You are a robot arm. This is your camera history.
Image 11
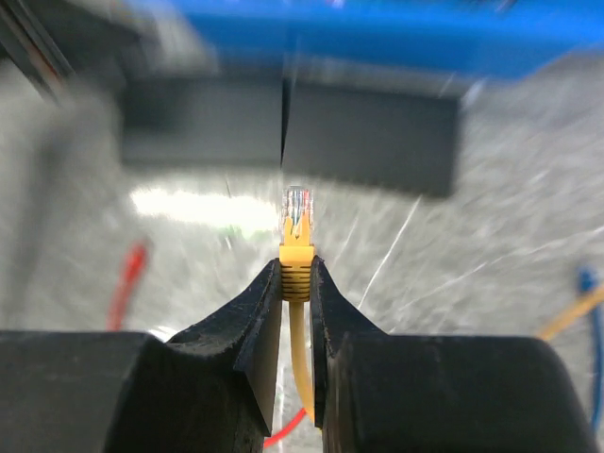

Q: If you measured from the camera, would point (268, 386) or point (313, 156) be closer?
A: Point (268, 386), by the look of it.
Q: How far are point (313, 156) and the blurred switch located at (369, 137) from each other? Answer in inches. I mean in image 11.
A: About 2 inches.
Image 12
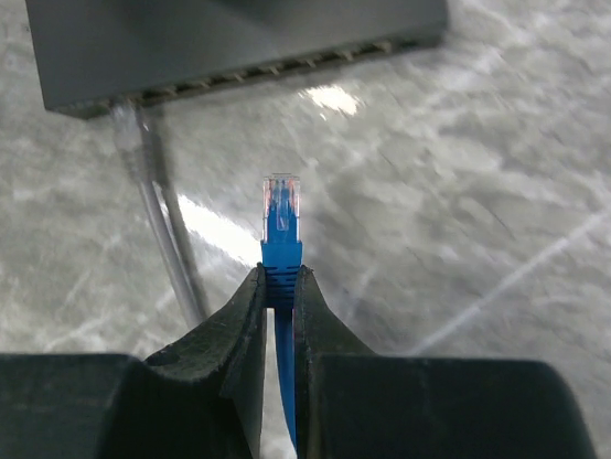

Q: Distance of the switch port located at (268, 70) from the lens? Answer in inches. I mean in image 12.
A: 7 inches from the camera.
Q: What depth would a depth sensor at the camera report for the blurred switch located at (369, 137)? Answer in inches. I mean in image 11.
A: Close to 14 inches.
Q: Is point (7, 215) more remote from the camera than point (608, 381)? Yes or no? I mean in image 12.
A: yes
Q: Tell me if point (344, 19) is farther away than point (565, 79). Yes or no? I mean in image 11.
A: no
